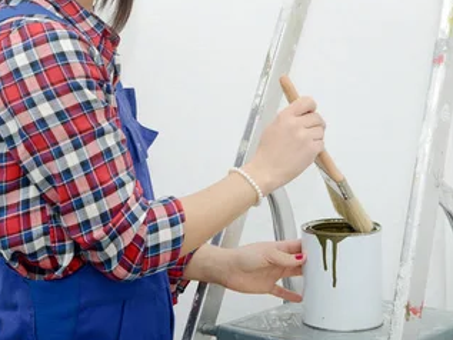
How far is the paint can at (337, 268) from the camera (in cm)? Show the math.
Edge pixels: (339, 218), (339, 331)
Physical size ≈ 15.9 cm
Size in pixels = 331 - 218 = 113 px
Focal length ≈ 1050 px
Distance = focal length * physical size / size in pixels = 1050 * 15.9 / 113 = 147.7 cm
